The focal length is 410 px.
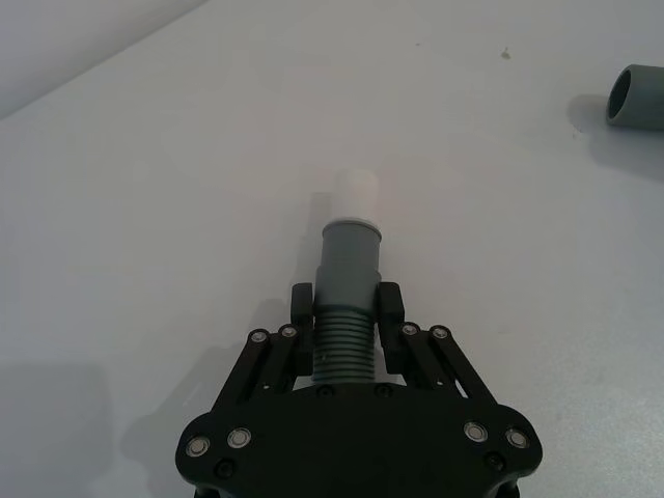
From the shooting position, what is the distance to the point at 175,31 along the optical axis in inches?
10.36

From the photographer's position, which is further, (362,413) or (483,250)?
(483,250)

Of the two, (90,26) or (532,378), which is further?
(90,26)

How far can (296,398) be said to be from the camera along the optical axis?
10.7 centimetres

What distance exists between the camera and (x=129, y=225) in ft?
0.646

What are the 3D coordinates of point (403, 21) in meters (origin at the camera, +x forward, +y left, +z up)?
(0.253, -0.045, 0.143)

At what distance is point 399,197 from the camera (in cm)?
19.2

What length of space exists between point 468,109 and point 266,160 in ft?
0.366

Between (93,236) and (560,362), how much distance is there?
21.4cm

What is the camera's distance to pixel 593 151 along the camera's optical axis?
21.1cm

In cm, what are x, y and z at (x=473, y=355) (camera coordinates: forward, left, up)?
(16.1, -5.6, -4.1)

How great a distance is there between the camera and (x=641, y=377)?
161mm

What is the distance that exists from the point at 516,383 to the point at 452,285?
45 mm

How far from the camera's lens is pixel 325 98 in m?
0.234

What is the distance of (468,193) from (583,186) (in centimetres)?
6.1

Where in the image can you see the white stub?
(355, 195)

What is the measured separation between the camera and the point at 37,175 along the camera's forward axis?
0.687 ft

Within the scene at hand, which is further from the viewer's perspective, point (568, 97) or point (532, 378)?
point (568, 97)
